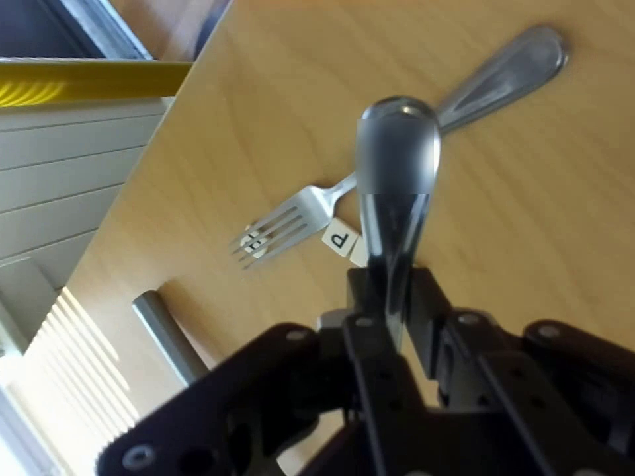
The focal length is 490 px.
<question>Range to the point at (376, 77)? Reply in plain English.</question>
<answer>The point at (376, 77) appears at a camera distance of 257mm.</answer>
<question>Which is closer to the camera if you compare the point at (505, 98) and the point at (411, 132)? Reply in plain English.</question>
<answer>Between the point at (411, 132) and the point at (505, 98), the nearer to the camera turns out to be the point at (411, 132).</answer>
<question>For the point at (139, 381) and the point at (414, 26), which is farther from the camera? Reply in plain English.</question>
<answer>Comparing the point at (414, 26) and the point at (139, 381), the more distant object is the point at (139, 381).</answer>
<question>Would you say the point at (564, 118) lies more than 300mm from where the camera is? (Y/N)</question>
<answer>N</answer>
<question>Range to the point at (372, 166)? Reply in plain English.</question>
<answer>From the look of it, the point at (372, 166) is 152mm from the camera.</answer>
